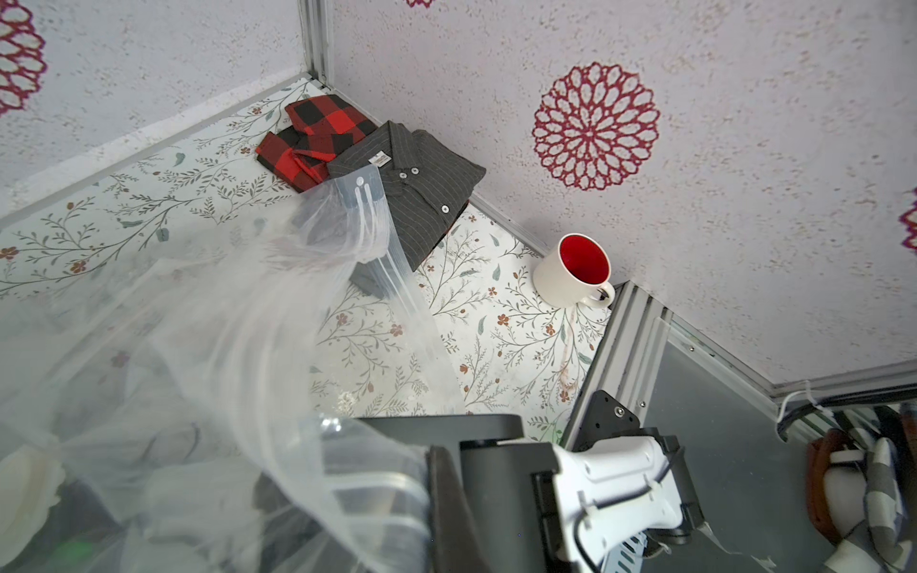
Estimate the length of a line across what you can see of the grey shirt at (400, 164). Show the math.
Actual size ≈ 20.5 cm
Opposite edges: (372, 132), (452, 223)
Size in pixels = √((452 - 372)² + (223 - 132)²) = 121 px
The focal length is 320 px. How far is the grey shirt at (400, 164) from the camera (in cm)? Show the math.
Distance from the camera = focal length × actual size / size in pixels = 320 × 20.5 / 121 = 54.2 cm
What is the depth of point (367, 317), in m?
0.439
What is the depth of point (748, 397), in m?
0.533
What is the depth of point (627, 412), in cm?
46.0
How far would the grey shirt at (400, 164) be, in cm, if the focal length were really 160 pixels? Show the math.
Distance from the camera = focal length × actual size / size in pixels = 160 × 20.5 / 121 = 27.1 cm
